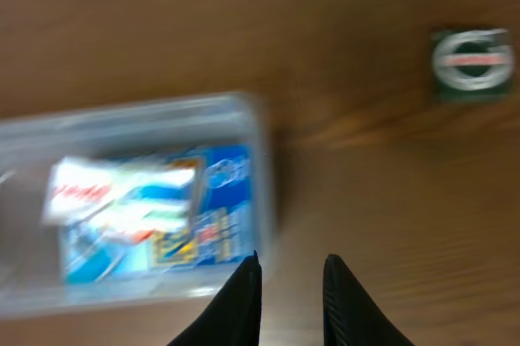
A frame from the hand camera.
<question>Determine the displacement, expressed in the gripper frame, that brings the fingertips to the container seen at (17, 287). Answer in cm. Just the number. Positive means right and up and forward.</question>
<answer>(-26.9, -17.7, 16.8)</answer>
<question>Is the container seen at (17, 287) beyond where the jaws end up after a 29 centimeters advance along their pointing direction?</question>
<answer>no</answer>
